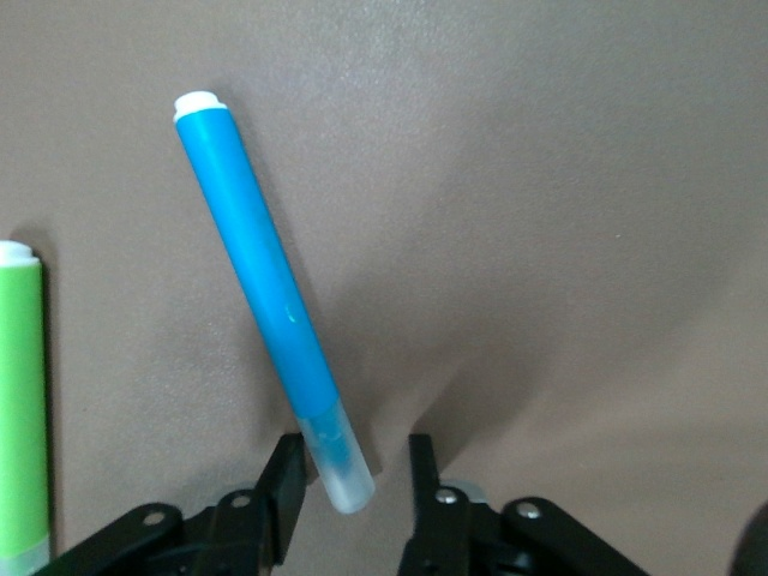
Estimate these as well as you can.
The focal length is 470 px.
Can you tell whether the blue marker at (267, 306) is broader than 3 centimeters?
no
Quick question, how long is the blue marker at (267, 306)? Give it in centimeters.
13.0 centimeters
Looking at this photo, what's the depth of the green marker at (22, 397)? Give it in centimeters.
13.8 centimeters
Range to the blue marker at (267, 306)? Give it in centimeters.
13.0 centimeters
